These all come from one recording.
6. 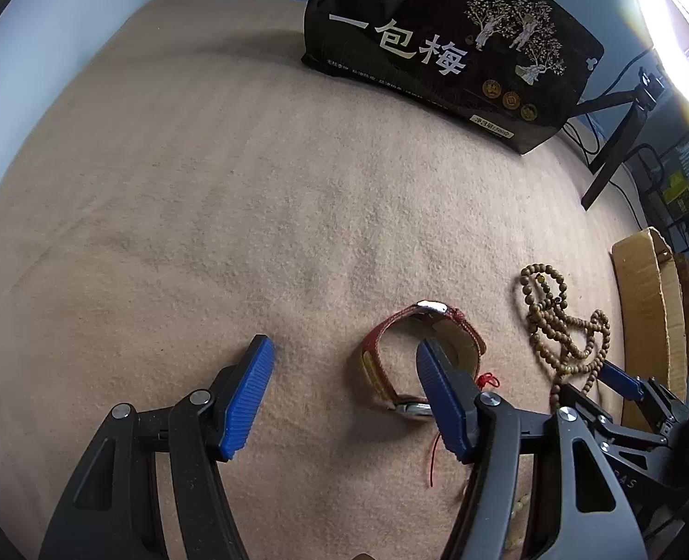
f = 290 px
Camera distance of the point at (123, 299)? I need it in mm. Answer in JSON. {"answer_mm": 109}
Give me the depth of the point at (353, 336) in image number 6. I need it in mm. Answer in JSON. {"answer_mm": 133}
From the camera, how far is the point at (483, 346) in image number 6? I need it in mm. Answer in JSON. {"answer_mm": 131}
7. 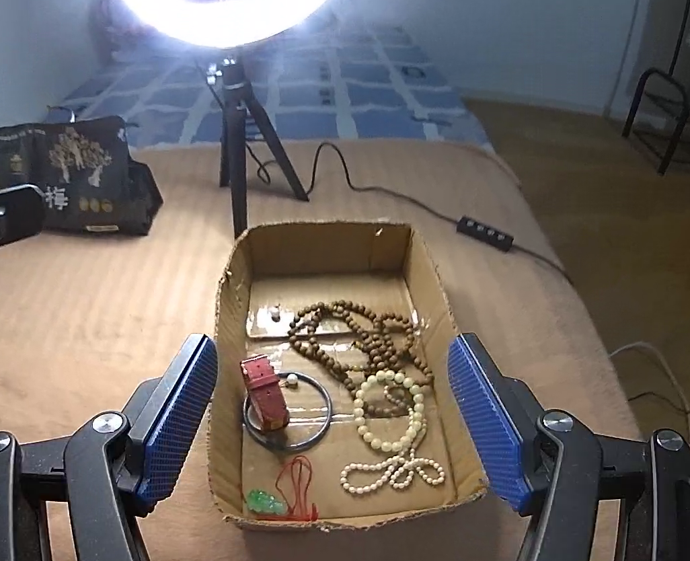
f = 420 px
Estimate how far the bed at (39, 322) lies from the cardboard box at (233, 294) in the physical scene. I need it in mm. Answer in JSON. {"answer_mm": 232}
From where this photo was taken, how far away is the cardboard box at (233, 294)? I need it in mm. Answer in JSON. {"answer_mm": 349}
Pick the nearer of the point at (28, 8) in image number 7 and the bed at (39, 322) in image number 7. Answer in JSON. {"answer": "bed at (39, 322) in image number 7"}
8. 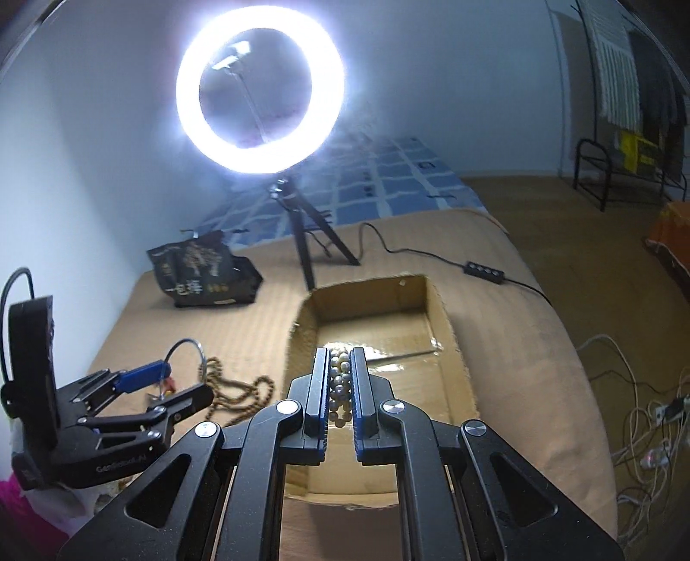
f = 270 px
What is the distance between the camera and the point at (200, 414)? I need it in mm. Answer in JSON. {"answer_mm": 311}
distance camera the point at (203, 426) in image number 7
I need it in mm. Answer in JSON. {"answer_mm": 304}
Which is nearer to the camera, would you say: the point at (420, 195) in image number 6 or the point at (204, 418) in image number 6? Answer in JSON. {"answer": "point at (204, 418) in image number 6"}
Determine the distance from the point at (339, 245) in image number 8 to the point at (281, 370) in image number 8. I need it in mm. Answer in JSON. {"answer_mm": 240}
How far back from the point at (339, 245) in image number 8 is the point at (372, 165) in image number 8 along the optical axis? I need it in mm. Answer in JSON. {"answer_mm": 522}
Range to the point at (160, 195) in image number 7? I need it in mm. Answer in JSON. {"answer_mm": 488}
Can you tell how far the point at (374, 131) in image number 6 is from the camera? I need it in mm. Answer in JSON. {"answer_mm": 178}
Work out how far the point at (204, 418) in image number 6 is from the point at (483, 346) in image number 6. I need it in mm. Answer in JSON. {"answer_mm": 128}
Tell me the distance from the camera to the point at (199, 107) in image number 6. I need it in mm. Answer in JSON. {"answer_mm": 152}
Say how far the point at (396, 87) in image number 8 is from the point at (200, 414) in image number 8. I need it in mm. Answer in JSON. {"answer_mm": 1664}
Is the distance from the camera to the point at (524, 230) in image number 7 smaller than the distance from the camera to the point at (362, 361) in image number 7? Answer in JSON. {"answer": false}
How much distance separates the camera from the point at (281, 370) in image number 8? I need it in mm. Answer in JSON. {"answer_mm": 347}
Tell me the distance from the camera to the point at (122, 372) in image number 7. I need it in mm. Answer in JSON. {"answer_mm": 328}
